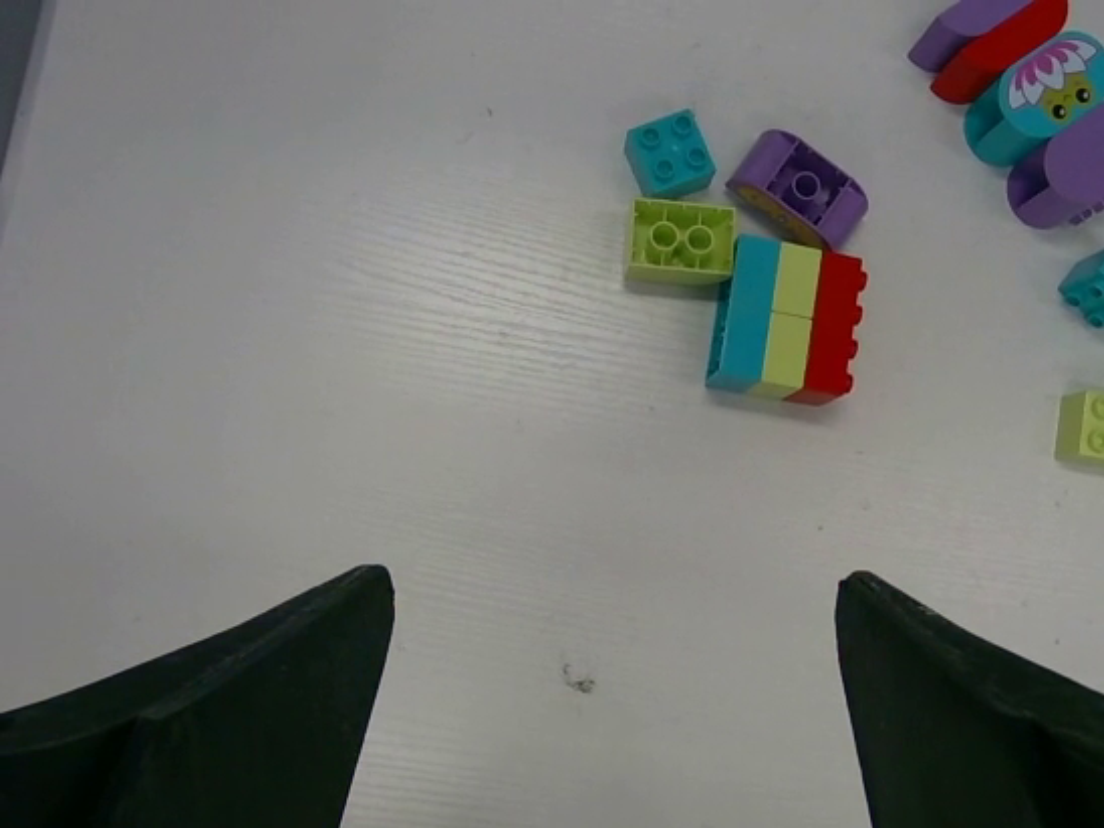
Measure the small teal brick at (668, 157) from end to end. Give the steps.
True size ~ 3.3 cm
Opposite edges: (655, 122), (683, 193)
Apparent size = sqrt((683 - 655)**2 + (193 - 122)**2) = 76 px
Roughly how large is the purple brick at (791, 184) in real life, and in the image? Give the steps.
True size ~ 5.9 cm
Opposite edges: (749, 153), (853, 230)
Apparent size = sqrt((853 - 749)**2 + (230 - 153)**2) = 129 px
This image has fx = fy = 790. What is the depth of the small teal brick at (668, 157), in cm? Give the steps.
Depth = focal length * true size / apparent size = 790 * 3.3 / 76 = 34.3 cm
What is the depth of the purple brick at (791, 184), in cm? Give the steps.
Depth = focal length * true size / apparent size = 790 * 5.9 / 129 = 36.1 cm
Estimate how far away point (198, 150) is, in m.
0.35
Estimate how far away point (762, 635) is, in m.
0.37
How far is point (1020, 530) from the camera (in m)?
0.38
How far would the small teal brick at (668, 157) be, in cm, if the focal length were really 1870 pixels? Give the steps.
Depth = focal length * true size / apparent size = 1870 * 3.3 / 76 = 81.2 cm
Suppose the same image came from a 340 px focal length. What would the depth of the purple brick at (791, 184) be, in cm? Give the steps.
Depth = focal length * true size / apparent size = 340 * 5.9 / 129 = 15.6 cm
